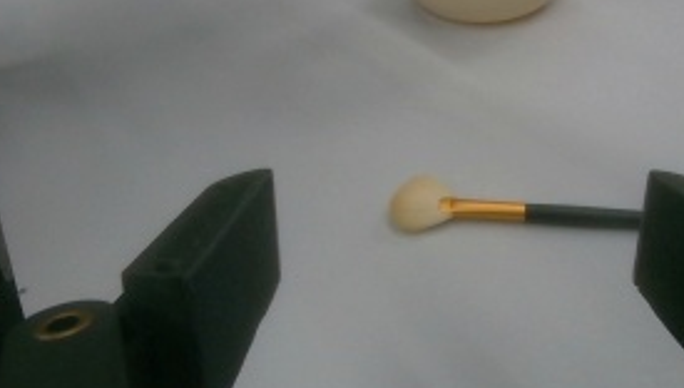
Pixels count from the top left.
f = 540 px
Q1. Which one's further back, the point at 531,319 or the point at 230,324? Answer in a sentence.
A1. From the camera's viewpoint, the farther of the point at 531,319 and the point at 230,324 is the point at 531,319.

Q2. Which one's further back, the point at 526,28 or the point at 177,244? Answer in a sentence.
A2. From the camera's viewpoint, the farther of the point at 526,28 and the point at 177,244 is the point at 526,28.

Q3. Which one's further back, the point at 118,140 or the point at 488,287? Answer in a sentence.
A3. From the camera's viewpoint, the farther of the point at 118,140 and the point at 488,287 is the point at 118,140.

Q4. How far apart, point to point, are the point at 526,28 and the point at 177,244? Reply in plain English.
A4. Straight-line distance, the point at 526,28 to the point at 177,244: 30.1 centimetres.

